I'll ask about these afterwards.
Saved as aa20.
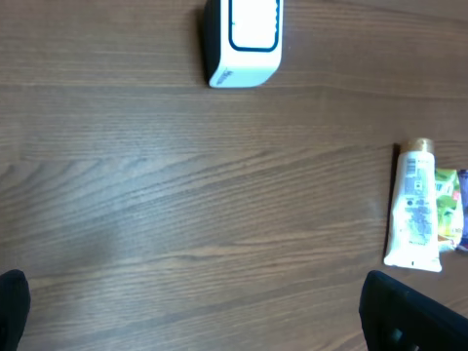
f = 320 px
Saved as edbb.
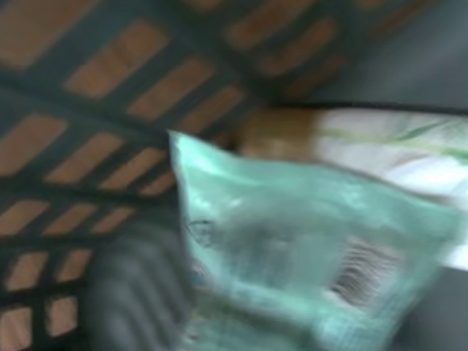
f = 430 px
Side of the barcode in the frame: right.
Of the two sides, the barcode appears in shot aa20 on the right.
